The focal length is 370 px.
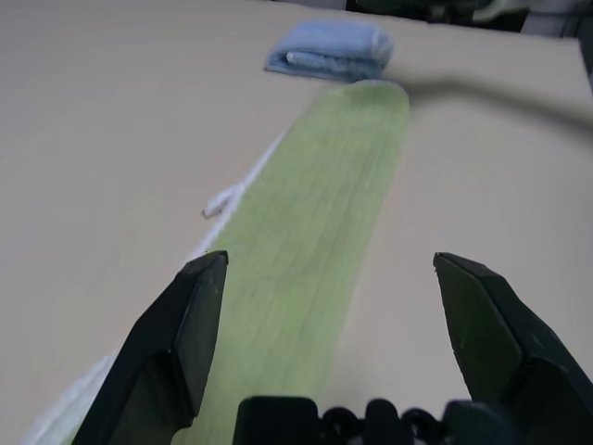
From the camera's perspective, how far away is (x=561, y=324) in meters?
0.249

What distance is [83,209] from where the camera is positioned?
317 millimetres

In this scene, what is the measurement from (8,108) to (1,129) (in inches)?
1.92

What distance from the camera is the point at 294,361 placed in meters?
0.220

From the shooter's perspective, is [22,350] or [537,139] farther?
[537,139]

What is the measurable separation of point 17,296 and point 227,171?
193mm

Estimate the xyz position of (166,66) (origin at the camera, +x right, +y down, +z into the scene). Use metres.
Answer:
(-0.192, -0.237, 0.534)

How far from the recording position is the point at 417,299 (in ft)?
0.852

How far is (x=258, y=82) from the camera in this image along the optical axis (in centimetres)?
50.0

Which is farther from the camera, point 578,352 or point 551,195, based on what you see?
point 551,195

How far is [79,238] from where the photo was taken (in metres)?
0.293

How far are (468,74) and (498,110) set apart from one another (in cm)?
10.7

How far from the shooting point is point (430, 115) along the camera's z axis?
44.3 cm

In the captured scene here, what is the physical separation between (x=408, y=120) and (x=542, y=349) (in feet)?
1.301

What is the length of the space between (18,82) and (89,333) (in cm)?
43.7

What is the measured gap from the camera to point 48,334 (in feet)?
0.774

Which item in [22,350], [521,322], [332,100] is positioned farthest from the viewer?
[332,100]

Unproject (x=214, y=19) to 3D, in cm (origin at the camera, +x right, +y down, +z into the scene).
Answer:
(-15.7, -39.3, 68.8)

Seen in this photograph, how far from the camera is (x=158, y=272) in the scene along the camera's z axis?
0.890 ft

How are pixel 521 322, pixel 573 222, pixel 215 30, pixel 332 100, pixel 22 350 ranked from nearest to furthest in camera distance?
pixel 521 322, pixel 22 350, pixel 573 222, pixel 332 100, pixel 215 30

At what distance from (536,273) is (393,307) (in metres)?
0.119

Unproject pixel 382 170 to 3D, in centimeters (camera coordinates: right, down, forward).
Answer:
(8.1, -5.5, 35.2)

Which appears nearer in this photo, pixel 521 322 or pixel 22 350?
pixel 521 322
